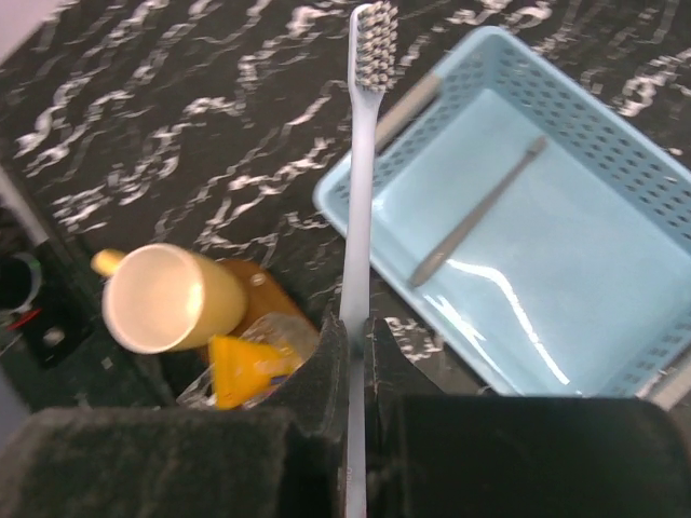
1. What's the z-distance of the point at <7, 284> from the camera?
0.49 m.
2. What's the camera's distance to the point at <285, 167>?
0.49 m.
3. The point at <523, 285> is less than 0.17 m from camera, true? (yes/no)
No.
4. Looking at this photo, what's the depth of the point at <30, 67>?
0.60 m.
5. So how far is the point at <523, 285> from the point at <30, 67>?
0.64 m.
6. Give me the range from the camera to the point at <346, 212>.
0.41 m.
